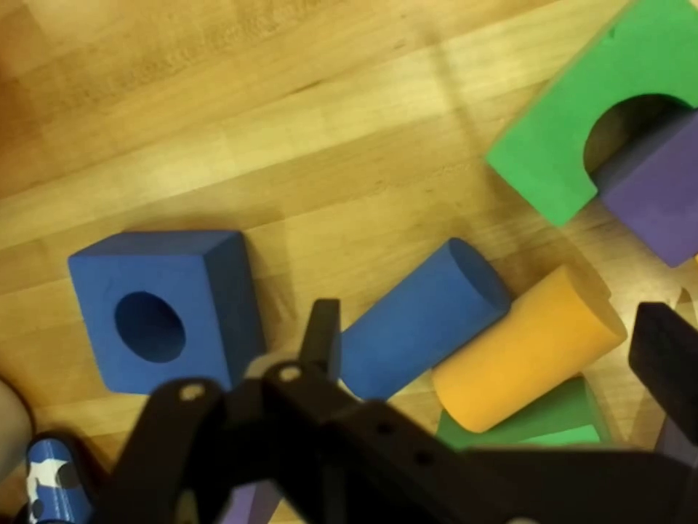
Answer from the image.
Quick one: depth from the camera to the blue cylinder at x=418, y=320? approx. 217 millimeters
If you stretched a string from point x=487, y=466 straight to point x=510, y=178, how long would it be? approx. 124 millimeters
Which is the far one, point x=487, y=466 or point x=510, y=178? point x=510, y=178
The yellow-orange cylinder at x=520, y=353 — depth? approx. 202 millimeters
